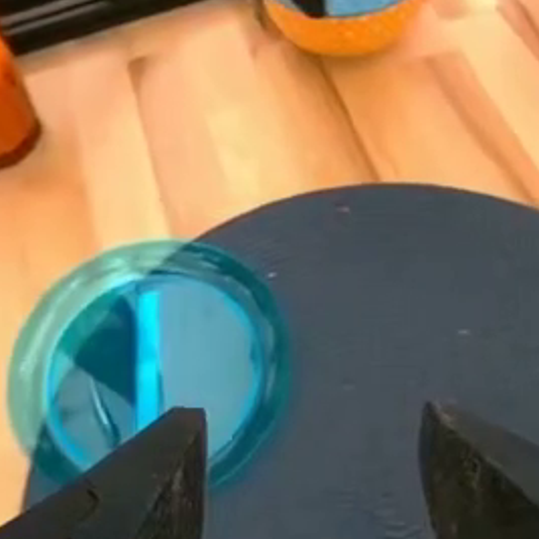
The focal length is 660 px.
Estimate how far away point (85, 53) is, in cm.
50.9
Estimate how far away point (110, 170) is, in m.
0.449
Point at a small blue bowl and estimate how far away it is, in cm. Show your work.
Pixel: (150, 336)
Endpoints: (11, 363), (283, 363)
Span in pixels = 283 - 11 = 272 px
True span ≈ 15.9 cm
Depth = focal length * true span / span in pixels = 660 * 15.9 / 272 = 38.6 cm
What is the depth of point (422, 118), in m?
0.438
